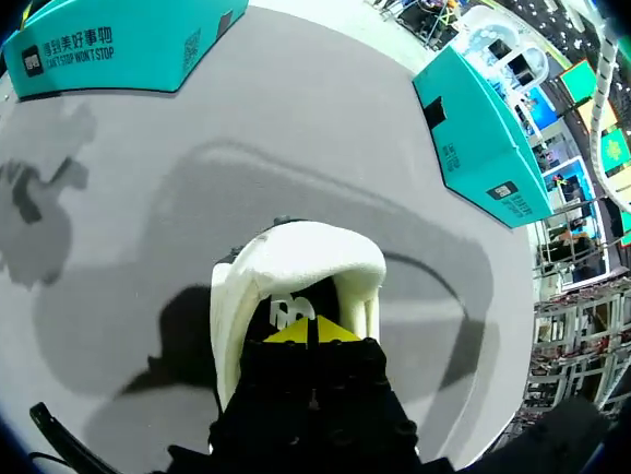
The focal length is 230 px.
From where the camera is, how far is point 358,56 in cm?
35.1

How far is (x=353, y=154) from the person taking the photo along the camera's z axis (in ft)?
0.84

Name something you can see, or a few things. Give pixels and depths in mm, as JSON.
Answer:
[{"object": "white shoe", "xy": [298, 250], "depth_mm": 101}]

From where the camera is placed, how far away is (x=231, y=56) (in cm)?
22.8

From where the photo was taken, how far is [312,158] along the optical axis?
0.23m

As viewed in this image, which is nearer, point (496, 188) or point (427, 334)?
point (427, 334)

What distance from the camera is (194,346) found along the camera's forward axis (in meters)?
0.14

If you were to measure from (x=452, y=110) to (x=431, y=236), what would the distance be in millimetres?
237

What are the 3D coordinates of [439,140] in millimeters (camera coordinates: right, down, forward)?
(219, -169, 341)

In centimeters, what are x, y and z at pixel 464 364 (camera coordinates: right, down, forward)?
(23.1, 19.8, 26.3)

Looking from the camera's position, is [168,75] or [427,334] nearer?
[168,75]

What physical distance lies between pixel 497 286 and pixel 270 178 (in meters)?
0.46

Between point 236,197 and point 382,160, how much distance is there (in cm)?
18.9

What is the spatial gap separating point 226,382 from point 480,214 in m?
0.48

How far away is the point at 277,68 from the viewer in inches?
9.90

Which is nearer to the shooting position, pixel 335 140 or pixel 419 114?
pixel 335 140

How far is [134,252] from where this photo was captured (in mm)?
140

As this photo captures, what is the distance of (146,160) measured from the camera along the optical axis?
15.9 centimetres
